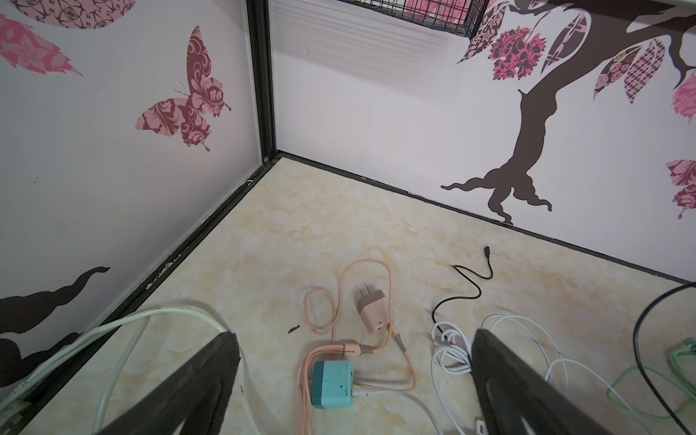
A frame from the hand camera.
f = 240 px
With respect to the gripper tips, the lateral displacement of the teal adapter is 21mm left.
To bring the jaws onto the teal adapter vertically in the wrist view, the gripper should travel 208mm down.
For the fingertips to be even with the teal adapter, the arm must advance 108mm.
